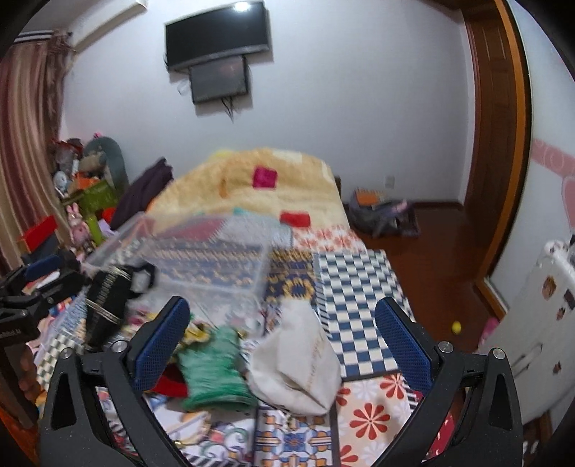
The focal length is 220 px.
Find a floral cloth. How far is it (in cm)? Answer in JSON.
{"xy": [336, 237], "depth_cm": 50.6}
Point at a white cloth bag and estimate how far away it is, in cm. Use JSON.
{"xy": [294, 367], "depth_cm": 15.2}
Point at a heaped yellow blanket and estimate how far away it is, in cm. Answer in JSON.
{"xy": [216, 187], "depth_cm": 75.5}
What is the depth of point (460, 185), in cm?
158.1
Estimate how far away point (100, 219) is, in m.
1.04
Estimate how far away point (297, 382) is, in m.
0.14
